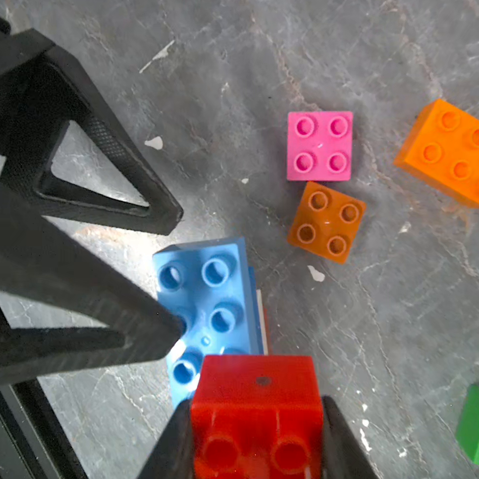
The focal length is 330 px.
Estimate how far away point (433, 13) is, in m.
0.173
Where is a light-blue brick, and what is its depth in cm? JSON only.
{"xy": [205, 290], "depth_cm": 11.7}
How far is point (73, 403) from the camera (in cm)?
21.3
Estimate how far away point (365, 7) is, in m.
0.175
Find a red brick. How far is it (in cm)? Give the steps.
Location: (257, 443)
Edge pixels: (194, 439), (322, 439)
Size in pixels = 322 - 194 = 128 px
Actual size ≈ 3.1 cm
Distance from the camera = focal length · actual size / size in pixels = 330 · 3.1 / 128 = 8.0 cm
